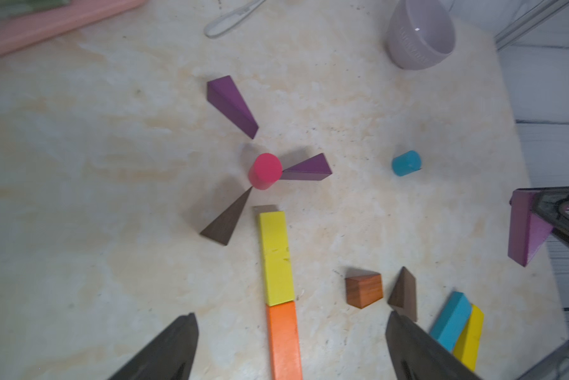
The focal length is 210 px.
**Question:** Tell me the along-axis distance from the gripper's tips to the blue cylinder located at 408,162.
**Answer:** 230 millimetres

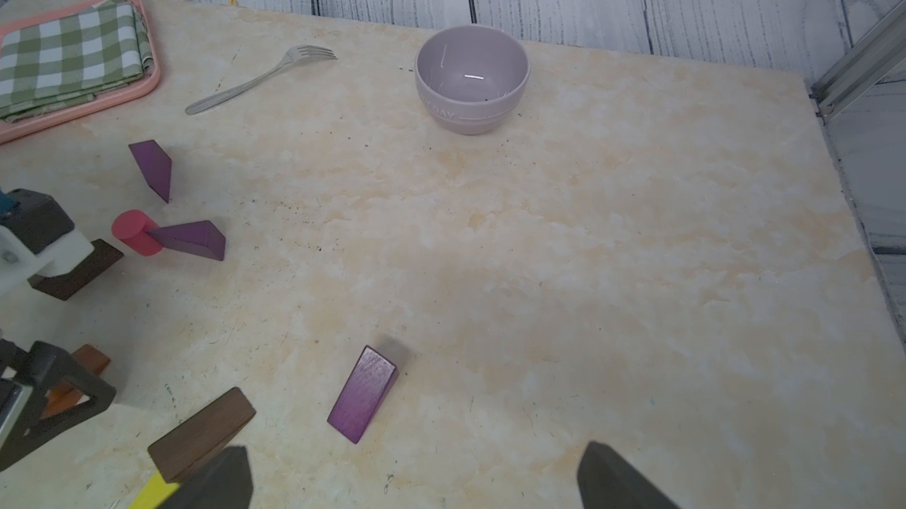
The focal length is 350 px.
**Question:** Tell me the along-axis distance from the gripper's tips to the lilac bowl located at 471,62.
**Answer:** 363 millimetres

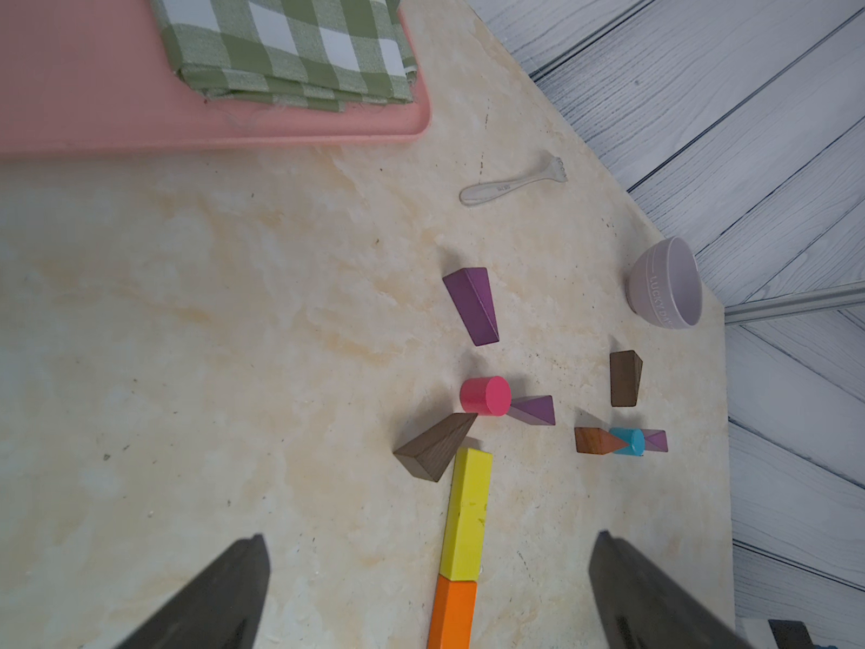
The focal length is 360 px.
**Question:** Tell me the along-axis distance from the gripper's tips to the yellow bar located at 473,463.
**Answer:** 153 millimetres

